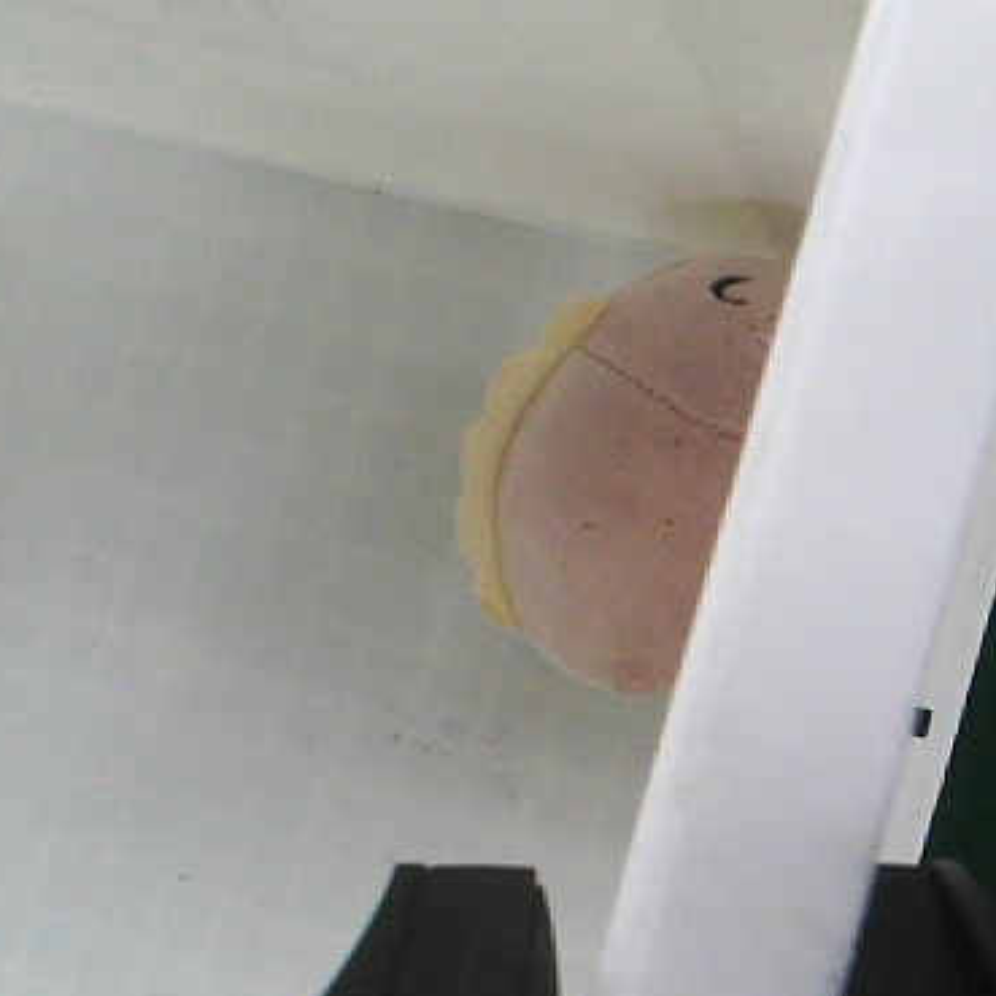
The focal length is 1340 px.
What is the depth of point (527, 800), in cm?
33.5
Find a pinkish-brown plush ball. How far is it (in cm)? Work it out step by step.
Location: (605, 446)
Edges: (545, 654), (654, 272)
Span in the image = sqrt((654 - 545)^2 + (654 - 272)^2) = 397 px
True span ≈ 8.3 cm
Distance = focal length * true span / span in the image = 1340 * 8.3 / 397 = 28.0 cm
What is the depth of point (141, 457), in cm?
35.0
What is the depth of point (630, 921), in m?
0.090
